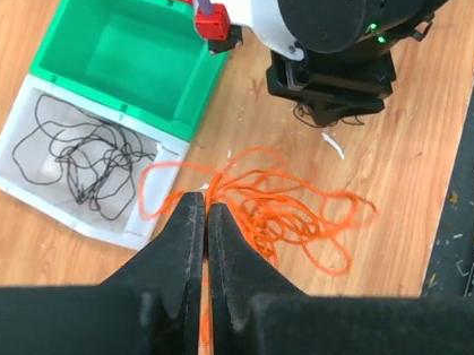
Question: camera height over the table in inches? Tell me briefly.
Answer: It's 19.4 inches up.

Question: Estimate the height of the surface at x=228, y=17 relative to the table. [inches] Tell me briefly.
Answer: It's 7.7 inches up.

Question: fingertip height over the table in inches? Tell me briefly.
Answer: I'd estimate 13.8 inches.

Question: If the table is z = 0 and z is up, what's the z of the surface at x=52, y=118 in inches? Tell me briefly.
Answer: It's 1.7 inches up.

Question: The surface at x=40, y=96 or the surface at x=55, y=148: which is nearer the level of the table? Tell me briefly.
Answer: The surface at x=55, y=148 is lower.

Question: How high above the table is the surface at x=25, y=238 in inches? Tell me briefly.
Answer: Its height is 0.0 inches.

